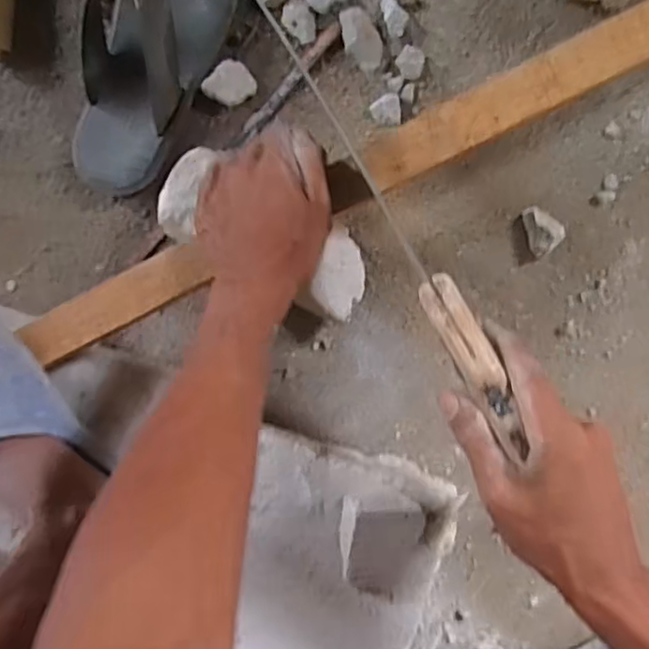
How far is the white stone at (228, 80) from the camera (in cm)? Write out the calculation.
Edge pixels: (209, 98), (244, 64)
Physical span ≈ 4.5 cm
Apparent span = √((244 - 209)² + (98 - 64)²) = 49 px
Focal length ≈ 650 px
Distance = focal length · physical span / apparent span = 650 · 4.5 / 49 = 59.7 cm
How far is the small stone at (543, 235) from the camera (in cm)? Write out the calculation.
Edge pixels: (529, 206), (541, 257)
Physical span ≈ 4.6 cm
Apparent span = √((541 - 529)² + (257 - 206)²) = 52 px
Distance = focal length · physical span / apparent span = 650 · 4.6 / 52 = 57.5 cm
